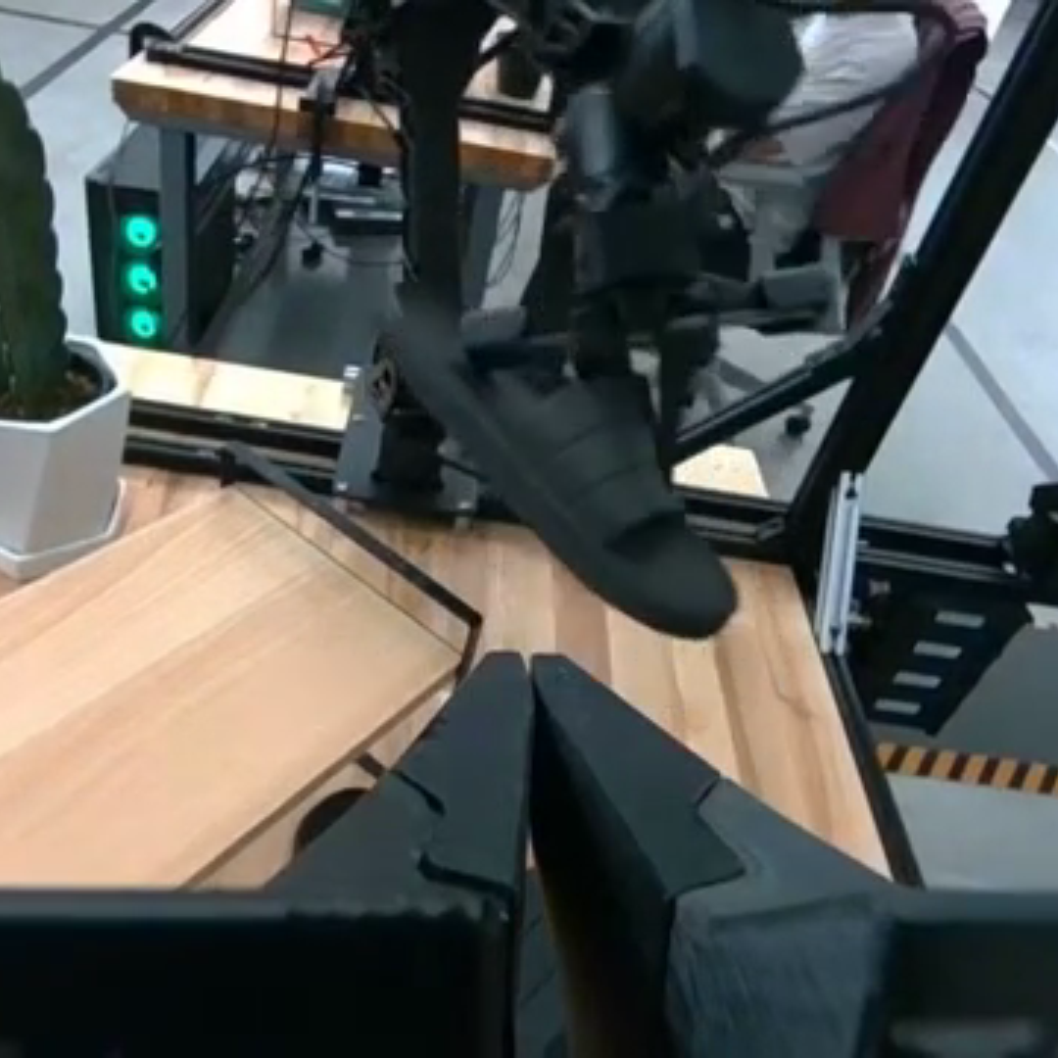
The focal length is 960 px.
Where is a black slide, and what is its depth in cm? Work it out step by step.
Pixel: (556, 442)
Edge pixels: (513, 511), (645, 386)
Size in the image = √((645 − 513)² + (511 − 386)²) = 182 px
Real size ≈ 9.4 cm
Distance from the camera = focal length × real size / size in the image = 960 × 9.4 / 182 = 49.6 cm
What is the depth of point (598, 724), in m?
0.086
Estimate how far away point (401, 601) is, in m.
0.569
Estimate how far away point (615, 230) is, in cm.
47.0
